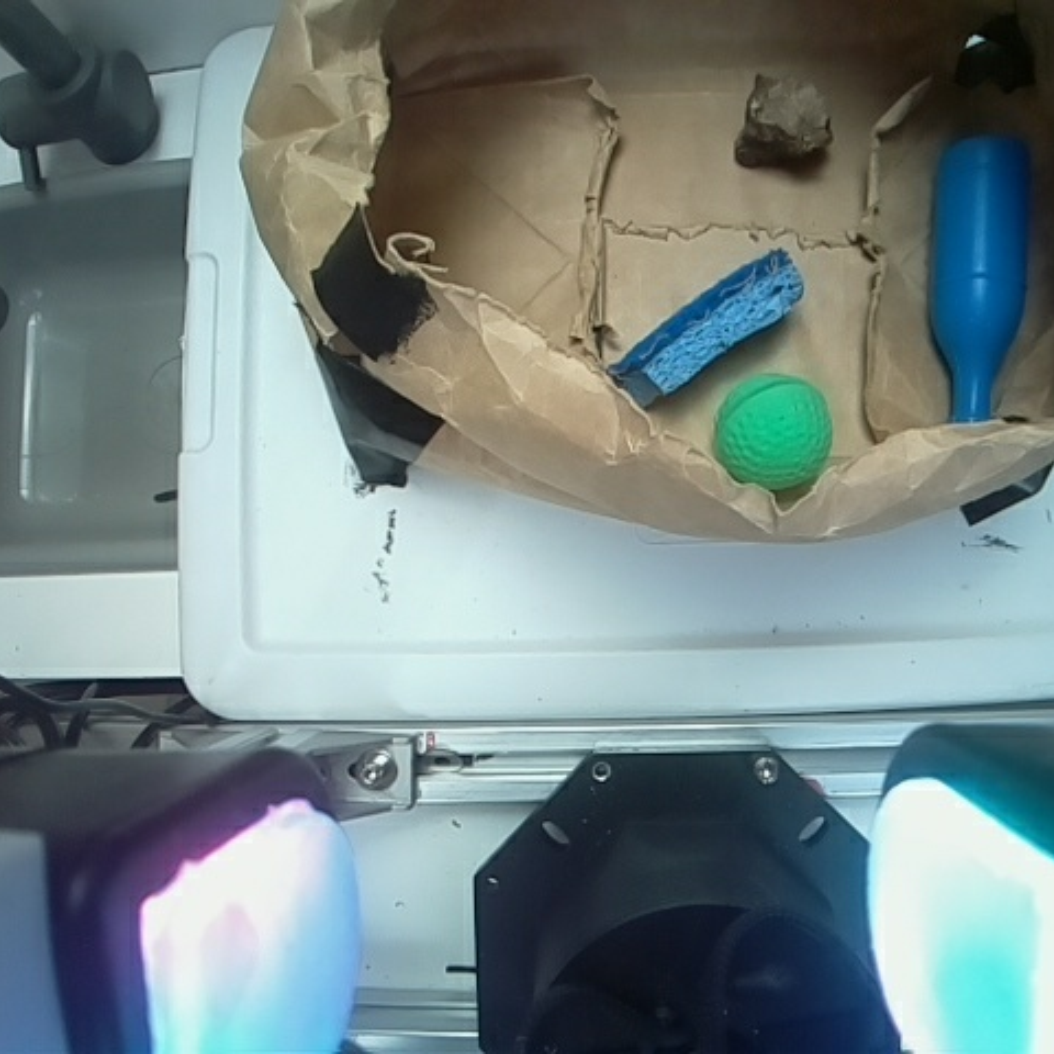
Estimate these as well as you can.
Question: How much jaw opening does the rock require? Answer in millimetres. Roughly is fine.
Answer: approx. 30 mm

